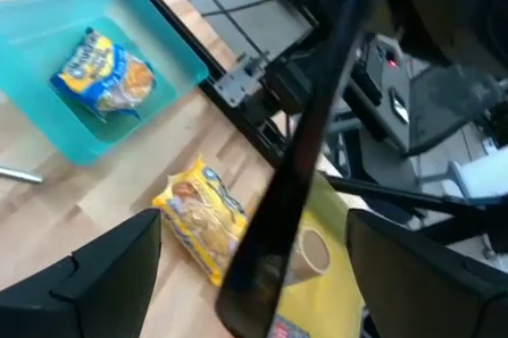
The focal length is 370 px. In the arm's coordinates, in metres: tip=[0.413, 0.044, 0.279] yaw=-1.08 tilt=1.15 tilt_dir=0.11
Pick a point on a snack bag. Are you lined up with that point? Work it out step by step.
Snack bag: pixel (109, 74)
Going straight down, the gripper lands: below the image
Gap right in the image ≈ 0.008 m
Gap up in the image ≈ 0.317 m
Image right, in the arm's axes = (cos(yaw), sin(yaw)) = (cos(-1.08), sin(-1.08)) = (0.471, -0.882)
Image up, in the arm's axes = (-sin(yaw), cos(yaw)) = (0.882, 0.471)
Move = gap right × image right + gap up × image up = 0.008 × (0.471, -0.882) + 0.317 × (0.882, 0.471) = (0.283, 0.142) m
Target = tip + move = (0.413, 0.044) + (0.283, 0.142) = (0.696, 0.186) m
Distance to move = √(0.283² + 0.142²) = 0.317 m
Lined up (within 0.02 m)? 0.317 ≥ 0.02, so no
